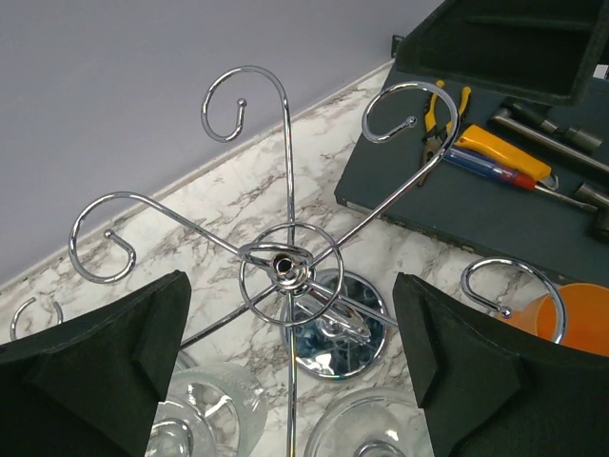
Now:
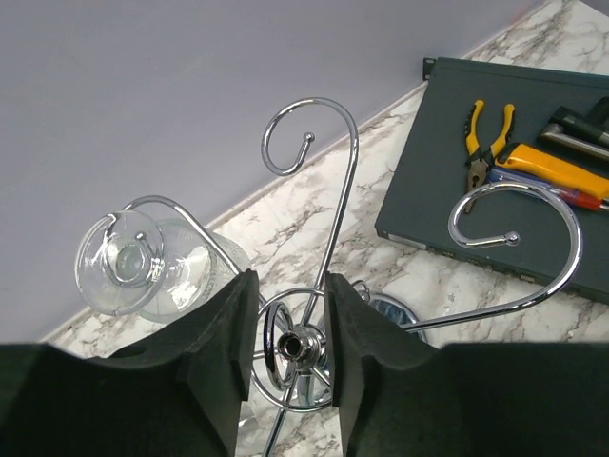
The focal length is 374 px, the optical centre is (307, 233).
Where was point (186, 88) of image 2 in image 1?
[155, 40]
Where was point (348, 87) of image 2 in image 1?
[318, 56]
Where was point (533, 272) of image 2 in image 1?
[473, 243]
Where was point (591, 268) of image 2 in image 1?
[522, 240]
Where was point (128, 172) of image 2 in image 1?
[93, 122]
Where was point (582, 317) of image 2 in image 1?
[511, 285]
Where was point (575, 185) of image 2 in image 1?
[515, 165]
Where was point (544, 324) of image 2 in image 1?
[479, 290]
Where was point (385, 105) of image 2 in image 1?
[354, 78]
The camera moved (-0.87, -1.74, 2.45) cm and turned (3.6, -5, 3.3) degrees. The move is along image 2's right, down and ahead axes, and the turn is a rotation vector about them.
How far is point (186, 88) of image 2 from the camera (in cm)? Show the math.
In image 1: (155, 40)
Lens distortion: small
Corrected for the turn = (155, 40) rotated by (-3.6, 5, -3.3) degrees = (186, 82)
Shift in y = 82 − 88 = -6 px, too small to triangulate
Estimated depth ≈ 41.1 cm
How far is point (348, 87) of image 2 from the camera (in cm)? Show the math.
In image 1: (318, 56)
Lens distortion: small
Corrected for the turn = (318, 56) rotated by (-3.6, 5, -3.3) degrees = (341, 82)
Shift in x = 341 − 348 = -7 px, too small to triangulate
Estimated depth ≈ 53.8 cm
